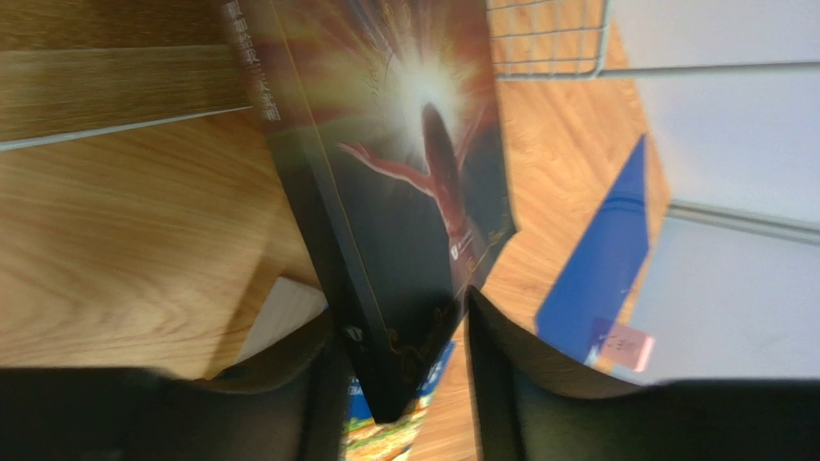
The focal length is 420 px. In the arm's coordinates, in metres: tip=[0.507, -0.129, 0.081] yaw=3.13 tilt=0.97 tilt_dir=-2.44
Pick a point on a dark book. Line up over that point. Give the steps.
Dark book: at (368, 69)
Where the gripper would land: (306, 245)
Offset right in the image ≈ -0.031 m, ignoring height (the point only appears right of the landing spot because of the viewpoint)
Offset up in the image ≈ 0.071 m
Image right, in the arm's axes = (cos(yaw), sin(yaw)) = (cos(3.13), sin(3.13)) = (-1.000, 0.012)
Image up, in the arm's axes = (-sin(yaw), cos(yaw)) = (-0.012, -1.000)
Move = offset right * image right + offset up * image up = -0.031 * (-1.000, 0.012) + 0.071 * (-0.012, -1.000) = (0.030, -0.071) m
Goal = tip + move = (0.507, -0.129) + (0.030, -0.071) = (0.537, -0.200) m
Distance to move = sqrt(0.030^2 + (-0.071)^2) = 0.077 m
Lined up already (within 0.02 m)? 0.077 >= 0.02, so no
